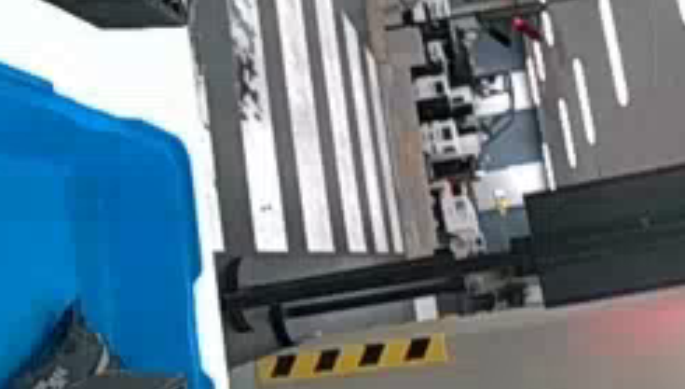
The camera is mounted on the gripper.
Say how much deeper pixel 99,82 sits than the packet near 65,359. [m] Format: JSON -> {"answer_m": 0.15}
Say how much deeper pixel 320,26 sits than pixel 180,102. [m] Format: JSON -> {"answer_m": 3.95}
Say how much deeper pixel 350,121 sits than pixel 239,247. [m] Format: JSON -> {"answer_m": 2.43}
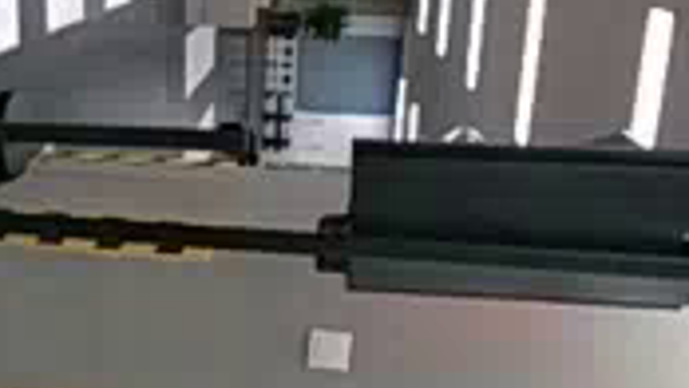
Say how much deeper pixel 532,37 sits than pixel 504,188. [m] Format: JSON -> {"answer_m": 4.87}
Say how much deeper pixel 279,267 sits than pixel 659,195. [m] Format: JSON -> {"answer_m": 0.76}
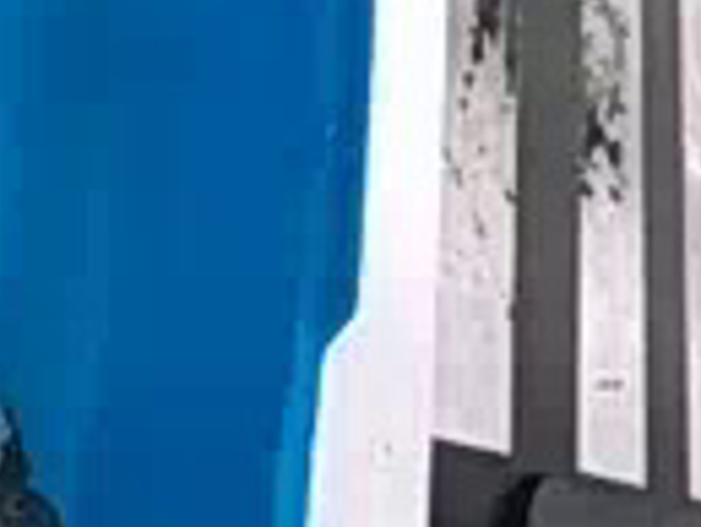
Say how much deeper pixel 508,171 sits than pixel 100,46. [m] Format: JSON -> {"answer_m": 2.05}
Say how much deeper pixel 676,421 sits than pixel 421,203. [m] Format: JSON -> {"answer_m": 2.60}
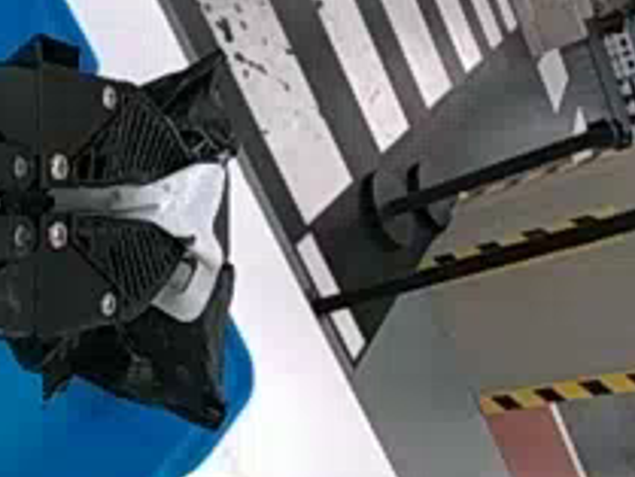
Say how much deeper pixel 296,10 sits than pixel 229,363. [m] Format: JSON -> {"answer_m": 1.98}
